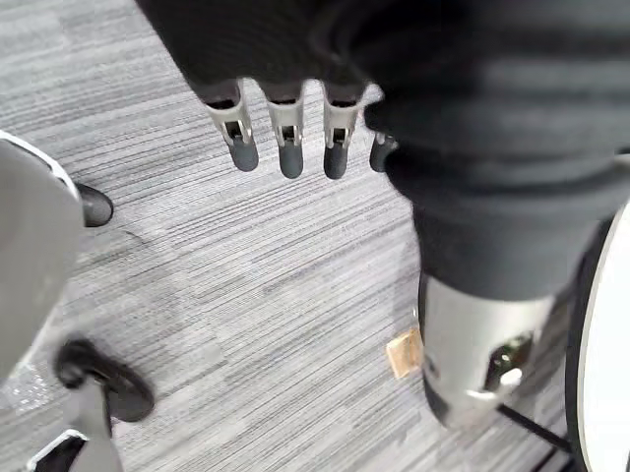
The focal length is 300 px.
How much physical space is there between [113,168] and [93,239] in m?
0.121

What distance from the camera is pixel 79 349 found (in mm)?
494

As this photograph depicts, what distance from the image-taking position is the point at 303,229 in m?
0.631

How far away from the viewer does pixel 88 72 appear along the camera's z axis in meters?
0.460

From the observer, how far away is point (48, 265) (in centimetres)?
20.5

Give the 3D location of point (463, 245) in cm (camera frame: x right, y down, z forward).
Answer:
(3.4, 0.0, 7.3)

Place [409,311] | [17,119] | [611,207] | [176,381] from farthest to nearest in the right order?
1. [409,311]
2. [176,381]
3. [17,119]
4. [611,207]

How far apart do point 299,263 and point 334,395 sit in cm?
33.9

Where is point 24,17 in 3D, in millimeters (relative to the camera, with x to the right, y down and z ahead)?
(-442, -337, 425)

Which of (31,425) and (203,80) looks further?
(31,425)

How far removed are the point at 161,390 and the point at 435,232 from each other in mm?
644

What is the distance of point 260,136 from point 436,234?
0.563 meters

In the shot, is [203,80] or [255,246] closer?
[203,80]

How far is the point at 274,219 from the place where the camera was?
0.604 meters

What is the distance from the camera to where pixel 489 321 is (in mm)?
82

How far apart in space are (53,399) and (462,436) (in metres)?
1.005

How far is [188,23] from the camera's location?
0.063 metres

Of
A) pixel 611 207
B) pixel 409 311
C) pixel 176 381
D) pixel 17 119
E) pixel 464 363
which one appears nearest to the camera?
pixel 611 207

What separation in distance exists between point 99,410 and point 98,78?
1.738ft

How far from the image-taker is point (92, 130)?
47.0 centimetres

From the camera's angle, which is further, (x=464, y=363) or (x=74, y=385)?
(x=74, y=385)

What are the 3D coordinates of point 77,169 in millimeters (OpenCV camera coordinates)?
(-387, -118, 469)

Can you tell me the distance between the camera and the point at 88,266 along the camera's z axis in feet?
1.601
